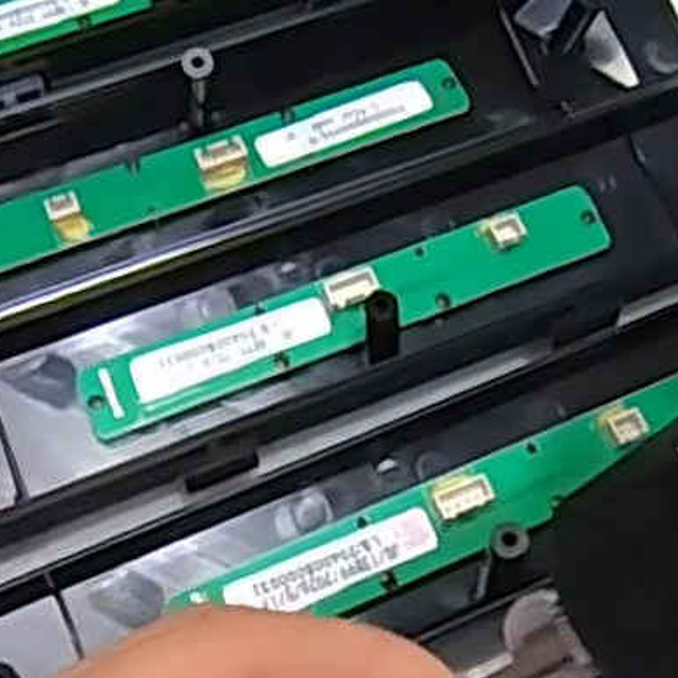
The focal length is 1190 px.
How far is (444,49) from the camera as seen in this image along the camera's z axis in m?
0.328

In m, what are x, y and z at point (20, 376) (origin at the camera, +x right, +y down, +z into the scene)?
(-0.078, 0.009, 0.289)

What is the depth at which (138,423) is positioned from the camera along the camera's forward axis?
11.19 inches

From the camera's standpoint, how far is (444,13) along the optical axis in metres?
0.327

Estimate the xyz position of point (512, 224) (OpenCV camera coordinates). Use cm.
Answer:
(4.4, -2.9, 30.2)

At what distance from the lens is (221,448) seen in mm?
263

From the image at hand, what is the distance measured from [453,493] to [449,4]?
0.458 feet

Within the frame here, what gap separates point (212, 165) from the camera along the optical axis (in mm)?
308

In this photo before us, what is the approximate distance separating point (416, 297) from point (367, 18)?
8.1 cm

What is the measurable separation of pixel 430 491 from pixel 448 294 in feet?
0.179

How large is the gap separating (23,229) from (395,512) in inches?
4.65

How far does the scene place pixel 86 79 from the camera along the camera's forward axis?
1.014 feet

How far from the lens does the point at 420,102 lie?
1.064 feet

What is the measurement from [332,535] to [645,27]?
17.5 centimetres

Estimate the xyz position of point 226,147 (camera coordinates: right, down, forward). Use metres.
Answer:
(-0.029, -0.050, 0.308)

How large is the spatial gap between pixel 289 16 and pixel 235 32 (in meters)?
0.015

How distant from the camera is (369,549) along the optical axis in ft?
0.880

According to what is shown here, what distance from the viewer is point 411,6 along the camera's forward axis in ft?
1.066
